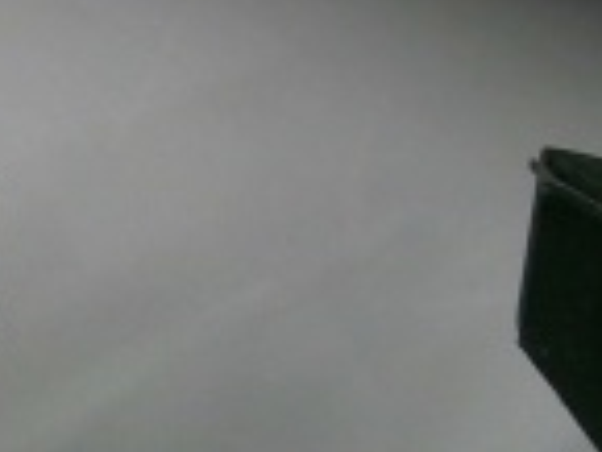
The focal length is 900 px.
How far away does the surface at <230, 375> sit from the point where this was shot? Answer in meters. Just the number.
0.135
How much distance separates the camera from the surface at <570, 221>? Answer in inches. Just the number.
3.3
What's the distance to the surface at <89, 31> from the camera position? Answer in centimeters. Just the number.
16.7
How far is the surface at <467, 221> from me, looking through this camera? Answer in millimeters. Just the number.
164
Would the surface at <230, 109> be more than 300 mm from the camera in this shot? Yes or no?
No
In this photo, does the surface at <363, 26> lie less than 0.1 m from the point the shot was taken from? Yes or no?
No
